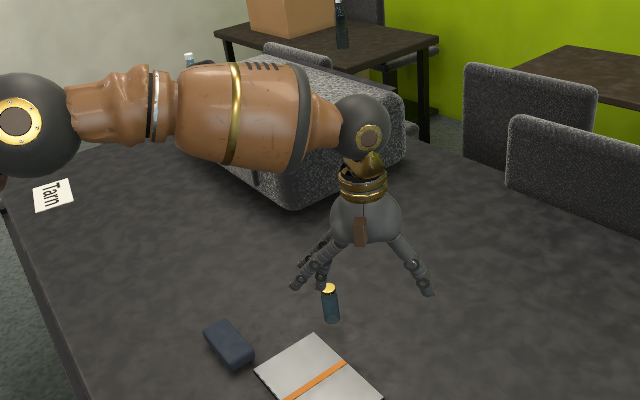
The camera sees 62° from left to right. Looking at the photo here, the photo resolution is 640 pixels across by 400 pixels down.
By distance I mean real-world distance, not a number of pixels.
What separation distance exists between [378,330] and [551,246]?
490mm

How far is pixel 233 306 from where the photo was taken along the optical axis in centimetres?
122.3

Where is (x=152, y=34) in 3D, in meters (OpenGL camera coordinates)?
(-1.504, 1.486, -4.780)

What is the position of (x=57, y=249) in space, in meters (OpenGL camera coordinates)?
(-0.751, -0.142, -1.522)

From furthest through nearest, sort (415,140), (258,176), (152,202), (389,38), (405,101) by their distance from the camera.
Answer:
(405,101) > (389,38) > (415,140) > (152,202) > (258,176)

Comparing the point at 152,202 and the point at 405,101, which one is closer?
the point at 152,202

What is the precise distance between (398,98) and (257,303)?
76.7 centimetres

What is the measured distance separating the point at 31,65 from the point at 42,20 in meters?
0.37

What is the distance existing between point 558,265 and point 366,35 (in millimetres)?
2137

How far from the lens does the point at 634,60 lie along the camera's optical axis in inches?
89.36

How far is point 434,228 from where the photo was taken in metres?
1.39

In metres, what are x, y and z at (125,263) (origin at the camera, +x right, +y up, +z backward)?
(-0.520, -0.170, -1.422)

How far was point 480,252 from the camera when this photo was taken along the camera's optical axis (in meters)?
1.28

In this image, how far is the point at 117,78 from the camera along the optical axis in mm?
506

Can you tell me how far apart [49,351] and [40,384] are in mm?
180

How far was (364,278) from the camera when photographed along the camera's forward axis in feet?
4.11

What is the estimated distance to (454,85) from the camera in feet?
11.95

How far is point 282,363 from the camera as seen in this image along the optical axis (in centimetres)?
104.3

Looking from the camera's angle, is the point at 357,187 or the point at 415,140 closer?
the point at 357,187

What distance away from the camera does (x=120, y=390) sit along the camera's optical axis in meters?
1.05

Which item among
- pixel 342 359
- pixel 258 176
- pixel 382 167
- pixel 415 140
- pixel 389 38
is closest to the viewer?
pixel 382 167

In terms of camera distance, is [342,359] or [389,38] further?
[389,38]

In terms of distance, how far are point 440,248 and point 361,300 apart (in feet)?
0.86
